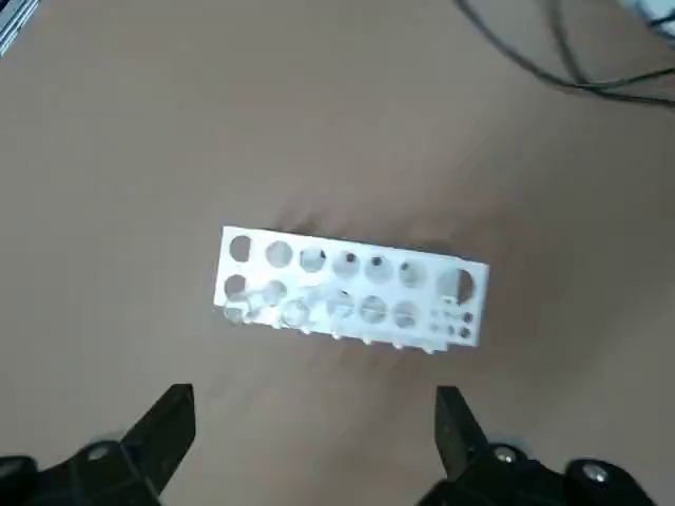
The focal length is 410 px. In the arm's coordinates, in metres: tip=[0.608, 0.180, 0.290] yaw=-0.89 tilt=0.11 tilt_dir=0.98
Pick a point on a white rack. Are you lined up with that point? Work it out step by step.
White rack: at (353, 290)
Where the gripper would land: (340, 314)
Gap right in the picture ~ 0.011 m
Gap up in the picture ~ 0.020 m
Picture right, in the arm's axes = (cos(yaw), sin(yaw)) = (cos(-0.89), sin(-0.89)) = (0.629, -0.777)
Picture up, in the arm's axes = (-sin(yaw), cos(yaw)) = (0.777, 0.629)
Move = gap right * picture right + gap up * picture up = 0.011 * (0.629, -0.777) + 0.020 * (0.777, 0.629) = (0.022, 0.004) m
Goal = tip + move = (0.608, 0.180) + (0.022, 0.004) = (0.630, 0.184) m
Length of the move = sqrt(0.022**2 + 0.004**2) = 0.022 m
Lined up (within 0.02 m)? 0.022 >= 0.02, so no
